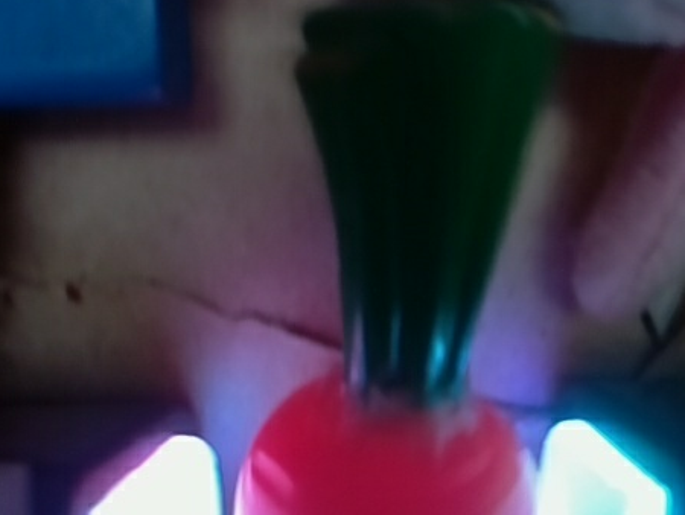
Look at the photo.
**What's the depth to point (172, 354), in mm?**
~65 millimetres

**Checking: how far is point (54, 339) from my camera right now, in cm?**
~6.4 centimetres

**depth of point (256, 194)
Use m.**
~0.061 metres

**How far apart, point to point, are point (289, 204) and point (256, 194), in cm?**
~0.4 centimetres

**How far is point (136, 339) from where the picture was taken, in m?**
~0.065 metres

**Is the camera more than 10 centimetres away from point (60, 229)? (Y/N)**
N

